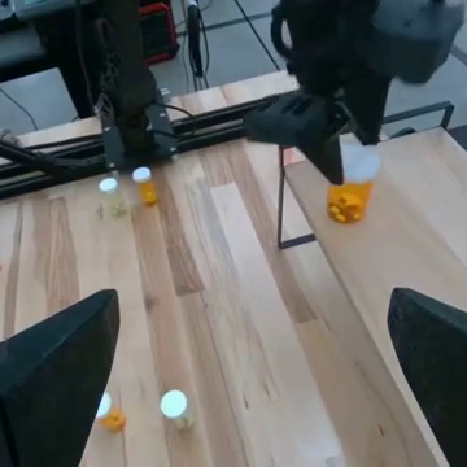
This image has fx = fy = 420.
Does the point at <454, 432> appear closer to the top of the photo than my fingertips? No.
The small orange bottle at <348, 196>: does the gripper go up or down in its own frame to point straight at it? Move down.
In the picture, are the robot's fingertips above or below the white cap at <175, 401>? The robot's fingertips appear above the white cap at <175, 401> in the picture.
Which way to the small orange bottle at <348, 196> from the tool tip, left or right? The small orange bottle at <348, 196>? right.
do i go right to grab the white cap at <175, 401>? no
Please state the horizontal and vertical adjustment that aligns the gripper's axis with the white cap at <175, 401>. Go 5.1 cm left and 24.2 cm down.
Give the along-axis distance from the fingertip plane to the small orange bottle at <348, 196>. 28.8 cm.
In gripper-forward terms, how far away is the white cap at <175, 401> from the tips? Roughly 23.3 cm ahead of the tips.
